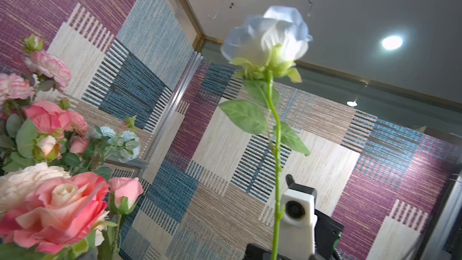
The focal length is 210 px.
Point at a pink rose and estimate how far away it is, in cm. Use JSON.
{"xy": [54, 219], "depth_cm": 17.1}
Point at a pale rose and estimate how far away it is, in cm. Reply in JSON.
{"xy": [42, 62], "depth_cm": 38.3}
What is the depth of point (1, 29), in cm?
46.4
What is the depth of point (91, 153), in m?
0.514
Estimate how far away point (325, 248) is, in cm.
29.6
